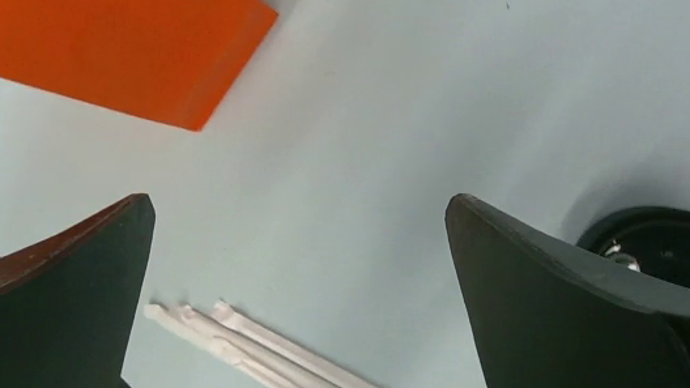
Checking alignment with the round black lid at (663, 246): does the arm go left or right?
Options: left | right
right
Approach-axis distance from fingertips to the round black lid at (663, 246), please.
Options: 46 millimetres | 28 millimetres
46 millimetres
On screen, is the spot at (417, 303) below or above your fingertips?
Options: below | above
below
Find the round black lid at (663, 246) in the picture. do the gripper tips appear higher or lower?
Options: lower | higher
higher
